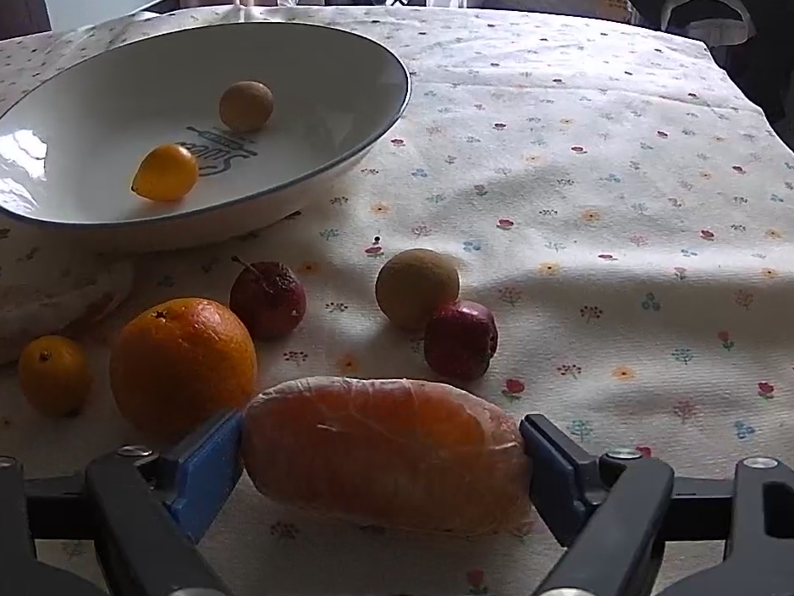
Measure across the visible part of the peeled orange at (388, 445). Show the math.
Real size ≈ 3.2 cm
Endpoints: (379, 525), (396, 378)
Size in pixels = sqrt((396 - 379)^2 + (525 - 378)^2) = 148 px
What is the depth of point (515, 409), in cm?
18.1
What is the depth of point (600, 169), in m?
0.278
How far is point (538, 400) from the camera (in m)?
0.183
